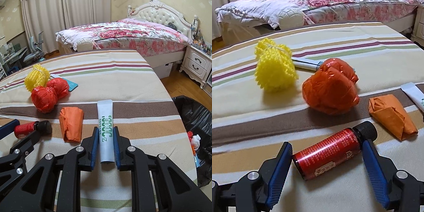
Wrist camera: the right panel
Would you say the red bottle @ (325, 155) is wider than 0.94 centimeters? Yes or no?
Yes.
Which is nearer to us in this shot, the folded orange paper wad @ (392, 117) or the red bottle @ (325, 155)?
The red bottle.
